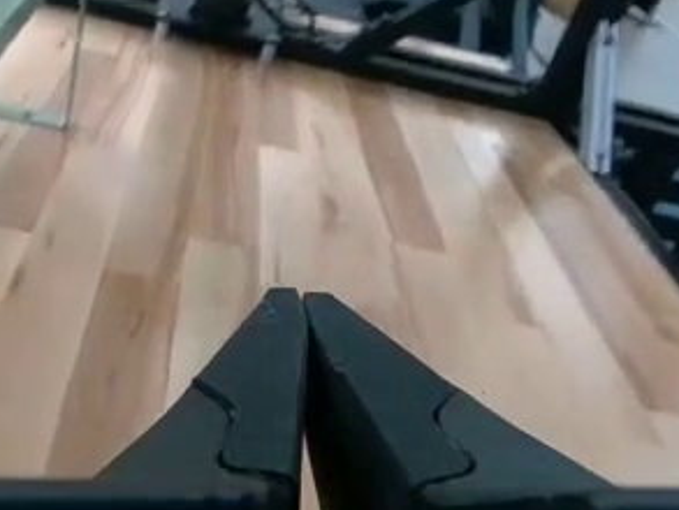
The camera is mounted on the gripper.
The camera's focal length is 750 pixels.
Pixel column 501, row 374 is at a depth of 43.0 cm.
Looking through the camera, pixel column 534, row 270 is about 53.7 cm away.
The camera is separated from pixel column 446, row 117 by 73.8 cm.
Pixel column 126, row 263 is at a depth of 40.5 cm.
Pixel column 647, row 365 lies at a distance from pixel column 191, row 260 of about 27.8 cm.
The depth of pixel column 647, row 365 is 48.1 cm.
The distance from the camera to pixel column 193, row 321 is 38.6 cm.
